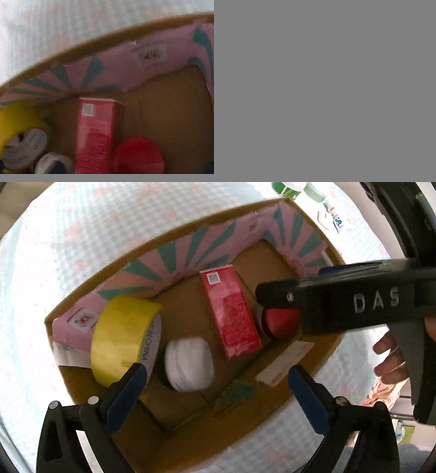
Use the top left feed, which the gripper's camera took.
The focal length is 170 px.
camera to the point at (177, 91) distance pls
(Unit: centimeters) Roughly is fine. Answer: I'd say 17cm.
depth of the point at (137, 102)
(Unit: centimeters) Roughly is fine. Answer: I'd estimate 19cm.
Does the gap between the lens and the point at (88, 73) exceed 12cm? Answer: yep
What's nearer the camera in this picture, the point at (196, 157) or the point at (108, 35)? Answer: The point at (108, 35).
